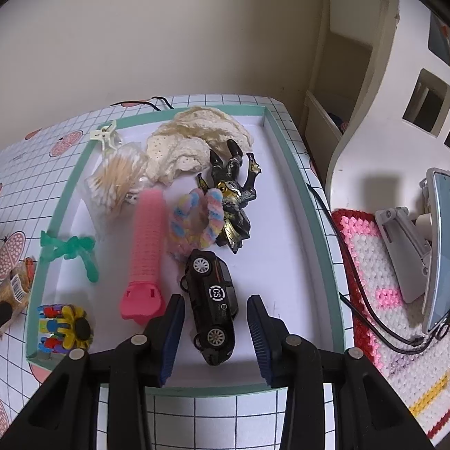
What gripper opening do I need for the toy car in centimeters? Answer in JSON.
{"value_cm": 3}
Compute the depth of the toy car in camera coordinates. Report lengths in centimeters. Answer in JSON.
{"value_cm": 12}
